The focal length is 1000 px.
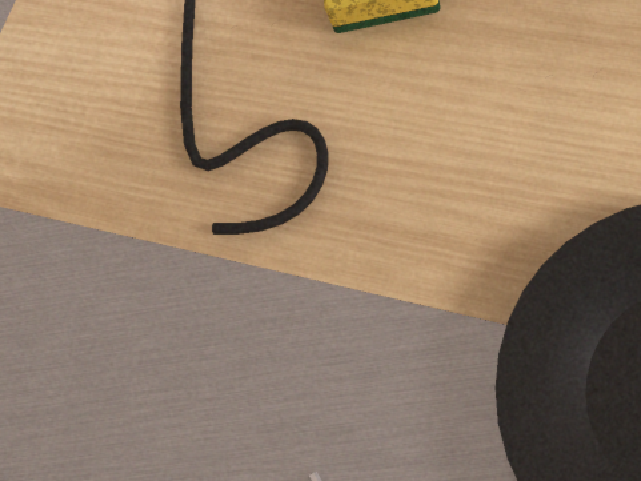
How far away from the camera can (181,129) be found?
0.570 metres

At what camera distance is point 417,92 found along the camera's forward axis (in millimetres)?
541

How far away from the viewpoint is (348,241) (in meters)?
0.519

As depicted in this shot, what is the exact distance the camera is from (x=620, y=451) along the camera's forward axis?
1.454 feet

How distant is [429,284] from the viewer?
1.637 ft

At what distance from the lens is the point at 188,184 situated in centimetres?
55.5

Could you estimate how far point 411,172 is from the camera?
0.524 m

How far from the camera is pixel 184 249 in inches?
21.31
